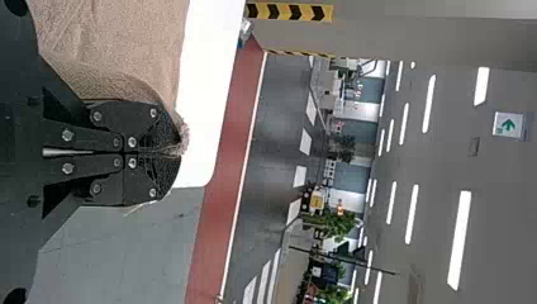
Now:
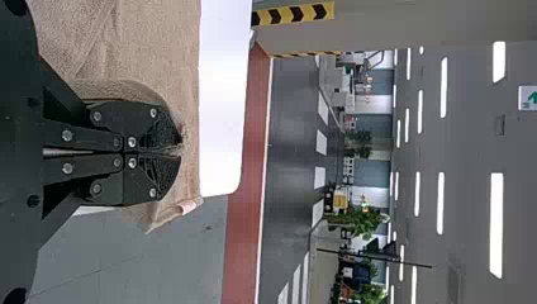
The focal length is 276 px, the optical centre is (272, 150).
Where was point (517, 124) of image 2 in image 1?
[490, 148]
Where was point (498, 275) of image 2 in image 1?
[454, 287]
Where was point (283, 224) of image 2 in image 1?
[258, 219]
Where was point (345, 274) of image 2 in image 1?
[313, 273]
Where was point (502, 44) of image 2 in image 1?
[486, 70]
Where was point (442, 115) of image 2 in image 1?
[424, 130]
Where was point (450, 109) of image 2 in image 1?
[432, 125]
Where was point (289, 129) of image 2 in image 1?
[275, 126]
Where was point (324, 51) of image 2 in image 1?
[319, 53]
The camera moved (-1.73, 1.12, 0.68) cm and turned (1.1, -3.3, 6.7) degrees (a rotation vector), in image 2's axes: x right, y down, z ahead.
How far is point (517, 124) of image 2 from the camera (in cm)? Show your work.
In image 1: (490, 148)
Lens distortion: small
With the camera's turn undone = (490, 148) rotated by (-1.1, 3.3, -6.7) degrees = (515, 126)
Disparity in x = 515 - 517 = -2 px, too small to triangulate
Estimated depth ~ 302.9 cm
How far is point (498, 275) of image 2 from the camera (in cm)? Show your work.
In image 1: (454, 287)
Lens distortion: small
With the camera's turn undone = (454, 287) rotated by (-1.1, 3.3, -6.7) degrees = (496, 275)
Disparity in x = 496 - 498 = -2 px, too small to triangulate
Estimated depth ~ 322.3 cm
